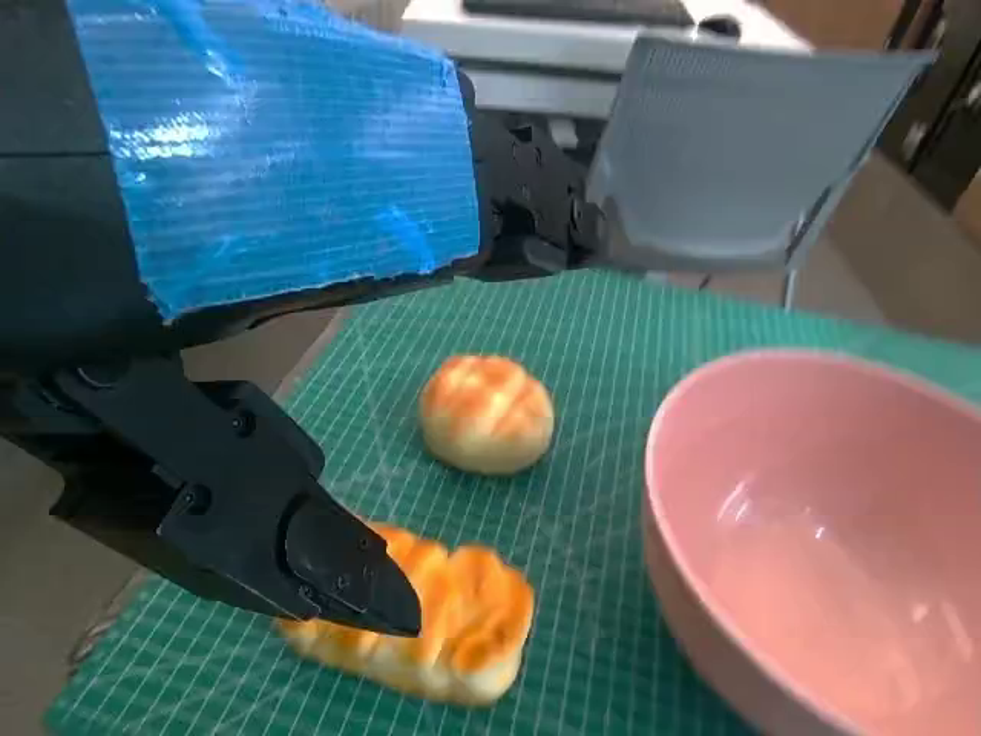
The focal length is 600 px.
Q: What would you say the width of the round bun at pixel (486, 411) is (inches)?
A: 3.0 in
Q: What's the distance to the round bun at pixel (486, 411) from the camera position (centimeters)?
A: 32.5 cm
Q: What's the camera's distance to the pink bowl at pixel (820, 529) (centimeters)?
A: 32.0 cm
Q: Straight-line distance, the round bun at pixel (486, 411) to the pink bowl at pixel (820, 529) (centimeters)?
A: 19.0 cm
